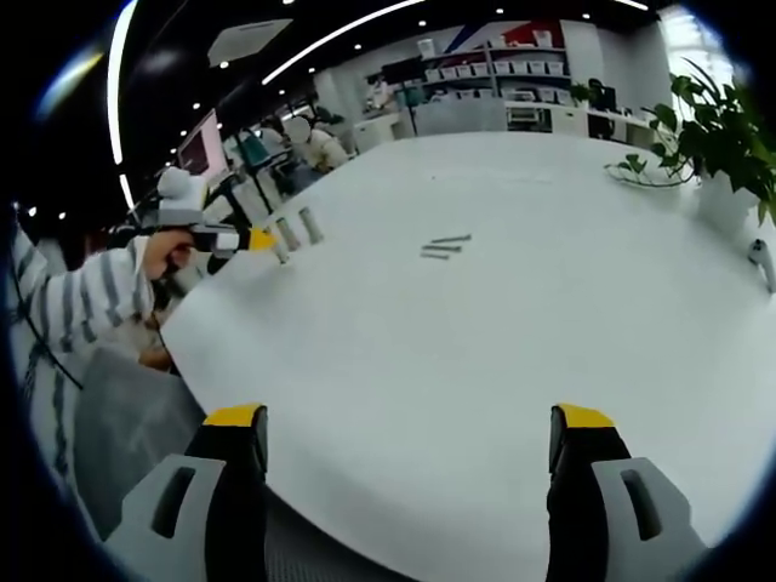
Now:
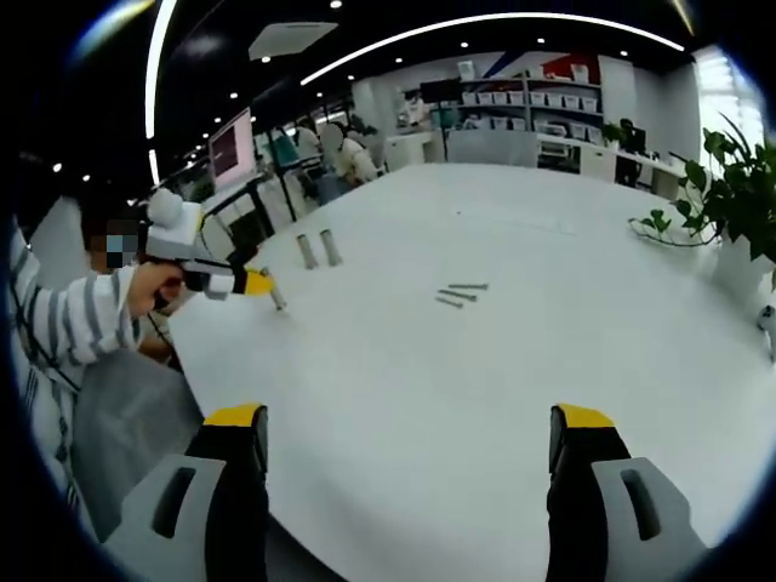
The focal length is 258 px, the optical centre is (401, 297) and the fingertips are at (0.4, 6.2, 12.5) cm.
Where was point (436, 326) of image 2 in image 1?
[423, 279]
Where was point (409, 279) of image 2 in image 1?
[391, 242]
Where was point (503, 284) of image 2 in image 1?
[486, 236]
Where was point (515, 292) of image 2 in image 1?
[499, 240]
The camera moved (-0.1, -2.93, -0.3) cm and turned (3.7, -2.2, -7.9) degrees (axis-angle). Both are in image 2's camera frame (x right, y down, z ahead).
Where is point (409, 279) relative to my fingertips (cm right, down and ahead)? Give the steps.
Match in image 1: (391, 242)
Lens distortion: small
Corrected for the turn = (391, 242) rotated by (-3.7, 2.2, 7.9) degrees = (407, 259)
Parallax in y = 259 - 279 = -20 px
Pixels from centre = 259 - 297 = -38 px
Depth = (focal length × move down - pixels from centre × move ahead) / parallax = (258 × (-2.93) - (-38) × (-0.3)) / (-20) = (-755.94 - 11.4) / (-20) = -767.34 / (-20) = 38.4 cm
Right of the camera = (x - centre x) × depth / focal length = (409 - 401) × 38.4 / 258 = 1.2 cm
Down from the camera = (y - centre y) × depth / focal length = (279 - 297) × 38.4 / 258 = -2.7 cm
Offset = (right, down, depth) - fingertips = (1.2, -2.7, 38.4) - (0.4, 6.2, 12.5) = (0.8, -8.9, 25.9) cm
Is that point where the fingertips would close? no
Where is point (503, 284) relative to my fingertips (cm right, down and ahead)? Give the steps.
Match in image 1: (486, 236)
Lens distortion: too large to triangulate
Depth by eye ≈ 32.8 cm
Right of the camera ≈ 13.8 cm
Down from the camera ≈ -1.7 cm
Offset = (right, down, depth) - fingertips = (13.8, -1.7, 32.8) - (0.4, 6.2, 12.5) = (13.4, -7.9, 20.3) cm
Is that point where the fingertips would close? no
